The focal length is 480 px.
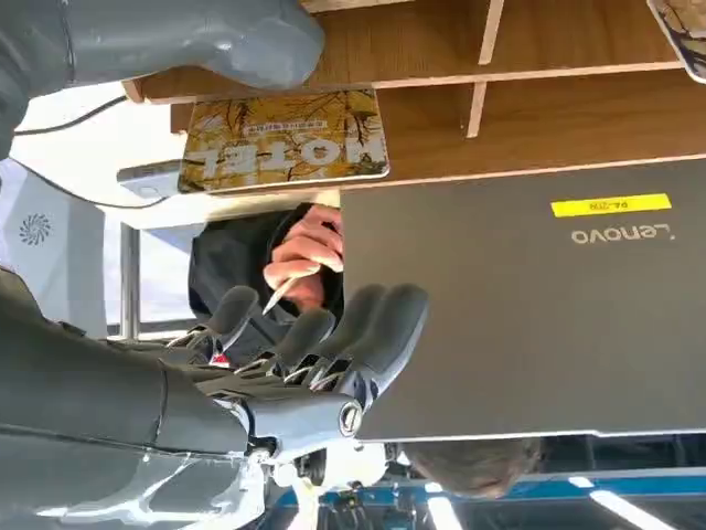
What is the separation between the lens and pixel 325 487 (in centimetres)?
190.5

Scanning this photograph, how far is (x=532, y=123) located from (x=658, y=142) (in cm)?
4.1

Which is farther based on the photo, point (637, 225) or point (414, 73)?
point (637, 225)

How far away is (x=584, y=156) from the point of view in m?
0.165

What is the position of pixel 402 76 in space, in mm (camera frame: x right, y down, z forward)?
(14, -53, 136)

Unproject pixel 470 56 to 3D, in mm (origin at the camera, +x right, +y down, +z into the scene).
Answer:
(33, -60, 139)

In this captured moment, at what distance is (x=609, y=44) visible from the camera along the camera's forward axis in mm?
142

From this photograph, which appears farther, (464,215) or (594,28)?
(464,215)

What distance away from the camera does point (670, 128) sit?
16.7 cm

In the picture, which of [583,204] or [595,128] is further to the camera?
[583,204]

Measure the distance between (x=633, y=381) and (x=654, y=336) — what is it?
0.032m

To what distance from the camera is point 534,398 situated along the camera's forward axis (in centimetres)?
27.1

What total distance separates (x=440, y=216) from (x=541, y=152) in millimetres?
167

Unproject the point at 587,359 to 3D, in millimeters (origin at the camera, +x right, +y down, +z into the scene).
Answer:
(133, 54, 280)

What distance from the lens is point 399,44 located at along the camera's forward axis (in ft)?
0.455

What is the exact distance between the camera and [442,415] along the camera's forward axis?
0.269 metres

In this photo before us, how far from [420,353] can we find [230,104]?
7.70 inches

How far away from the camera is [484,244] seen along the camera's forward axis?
0.320 metres

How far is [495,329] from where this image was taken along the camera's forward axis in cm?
29.2

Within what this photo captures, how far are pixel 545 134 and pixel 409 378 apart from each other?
161 millimetres

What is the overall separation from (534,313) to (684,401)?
0.283 ft
